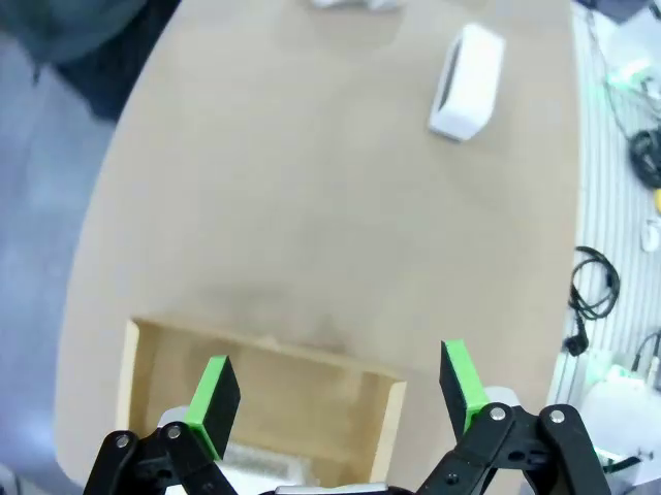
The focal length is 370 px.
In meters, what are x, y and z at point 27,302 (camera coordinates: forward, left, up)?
(1.182, 1.272, -0.207)

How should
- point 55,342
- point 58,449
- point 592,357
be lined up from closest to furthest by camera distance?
point 58,449 → point 592,357 → point 55,342

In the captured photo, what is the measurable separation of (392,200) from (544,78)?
31.9 cm

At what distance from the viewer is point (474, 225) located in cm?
41.4

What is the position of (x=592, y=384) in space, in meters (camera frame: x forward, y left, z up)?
(0.540, -0.471, -0.239)

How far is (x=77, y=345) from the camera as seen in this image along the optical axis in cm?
35.2

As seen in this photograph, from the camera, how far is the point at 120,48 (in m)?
0.505

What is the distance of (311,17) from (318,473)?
548 millimetres

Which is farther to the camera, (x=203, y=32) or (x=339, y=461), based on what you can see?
(x=203, y=32)

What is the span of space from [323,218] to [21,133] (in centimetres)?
172.3

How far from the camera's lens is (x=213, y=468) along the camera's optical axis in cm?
7.9

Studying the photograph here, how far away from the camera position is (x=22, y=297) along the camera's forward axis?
1.181 meters

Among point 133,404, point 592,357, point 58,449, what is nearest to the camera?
point 133,404

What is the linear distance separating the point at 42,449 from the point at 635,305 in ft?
6.831

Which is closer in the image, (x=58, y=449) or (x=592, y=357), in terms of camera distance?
(x=58, y=449)

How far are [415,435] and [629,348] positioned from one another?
21.23 inches

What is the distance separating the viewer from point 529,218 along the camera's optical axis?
1.391 ft

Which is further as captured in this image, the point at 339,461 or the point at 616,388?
the point at 616,388

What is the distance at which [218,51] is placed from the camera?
0.399 m

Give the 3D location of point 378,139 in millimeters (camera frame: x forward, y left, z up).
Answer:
(410, -51, 128)

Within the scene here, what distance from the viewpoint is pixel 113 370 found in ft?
1.163

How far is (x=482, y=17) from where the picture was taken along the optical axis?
447 mm

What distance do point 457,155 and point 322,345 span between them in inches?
10.54
